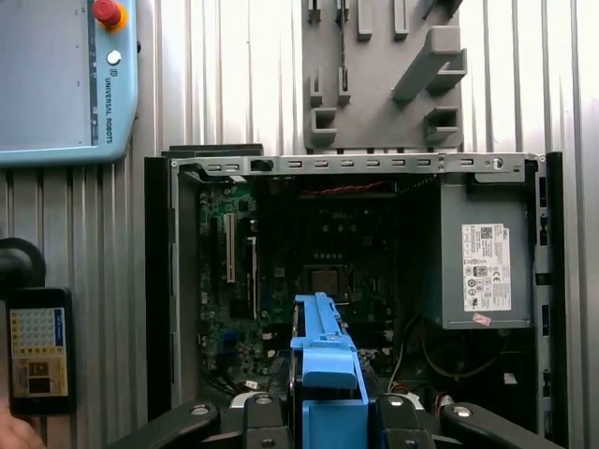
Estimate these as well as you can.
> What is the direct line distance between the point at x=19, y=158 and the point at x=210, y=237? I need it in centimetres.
Roughly 26cm.
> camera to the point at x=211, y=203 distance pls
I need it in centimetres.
47cm from the camera.
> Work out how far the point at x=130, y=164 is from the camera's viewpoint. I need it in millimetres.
486mm from the camera.
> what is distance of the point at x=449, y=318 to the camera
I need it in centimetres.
I'd say 33cm.
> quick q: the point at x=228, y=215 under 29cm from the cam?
no
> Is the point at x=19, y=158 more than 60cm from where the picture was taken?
no
